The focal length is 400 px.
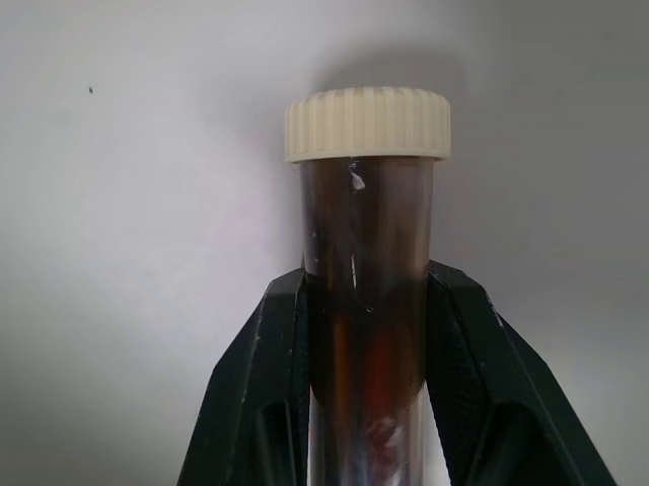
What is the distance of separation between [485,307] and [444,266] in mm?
16

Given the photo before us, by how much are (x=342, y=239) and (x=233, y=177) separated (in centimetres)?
4.0

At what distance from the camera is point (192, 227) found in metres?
0.102

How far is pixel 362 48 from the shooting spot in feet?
0.292

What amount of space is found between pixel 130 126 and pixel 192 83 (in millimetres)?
19

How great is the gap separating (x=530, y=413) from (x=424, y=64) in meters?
0.072

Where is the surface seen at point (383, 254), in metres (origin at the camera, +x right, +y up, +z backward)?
(0.011, -0.003, -0.072)

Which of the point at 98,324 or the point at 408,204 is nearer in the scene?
the point at 408,204

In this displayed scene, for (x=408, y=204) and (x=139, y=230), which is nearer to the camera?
(x=408, y=204)

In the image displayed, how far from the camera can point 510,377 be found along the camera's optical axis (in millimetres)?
60

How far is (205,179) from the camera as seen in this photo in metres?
0.099

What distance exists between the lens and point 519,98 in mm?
89

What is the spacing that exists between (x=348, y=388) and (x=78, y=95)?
9.2 cm

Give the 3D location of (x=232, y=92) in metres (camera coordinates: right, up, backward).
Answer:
(-0.021, 0.035, -0.093)

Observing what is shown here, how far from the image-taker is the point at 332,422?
0.079 meters

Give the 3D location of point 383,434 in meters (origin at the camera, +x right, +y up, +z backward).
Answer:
(0.012, -0.038, -0.078)

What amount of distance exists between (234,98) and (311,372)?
64 millimetres

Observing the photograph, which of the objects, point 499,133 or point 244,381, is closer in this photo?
point 244,381

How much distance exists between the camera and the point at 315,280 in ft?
0.253

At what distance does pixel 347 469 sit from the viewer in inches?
3.14

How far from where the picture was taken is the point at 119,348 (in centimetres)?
10.8
